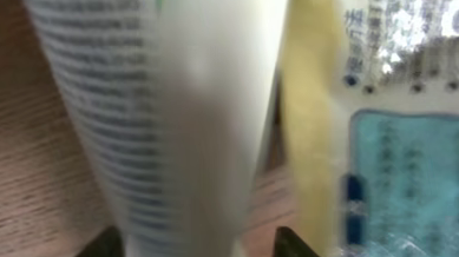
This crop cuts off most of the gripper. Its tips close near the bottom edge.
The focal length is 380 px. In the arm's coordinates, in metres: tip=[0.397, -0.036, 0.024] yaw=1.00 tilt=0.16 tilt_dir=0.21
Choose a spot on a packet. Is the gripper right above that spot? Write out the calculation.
Packet: pixel (431, 70)
Spot straight below the gripper: (189, 204)
Offset right in the image ≈ 0.058 m
Offset up in the image ≈ 0.039 m
Image right, in the arm's axes = (cos(yaw), sin(yaw)) = (cos(1.00), sin(1.00)) = (0.540, 0.841)
Image up, in the arm's axes = (-sin(yaw), cos(yaw)) = (-0.841, 0.540)
Move = offset right × image right + offset up × image up = 0.058 × (0.540, 0.841) + 0.039 × (-0.841, 0.540) = (-0.001, 0.070) m
New position = tip + move = (0.397, -0.036) + (-0.001, 0.070) = (0.396, 0.034) m
Distance to move = √((-0.001)² + 0.070²) = 0.070 m
Lined up (within 0.02 m)? 0.070 ≥ 0.02, so no
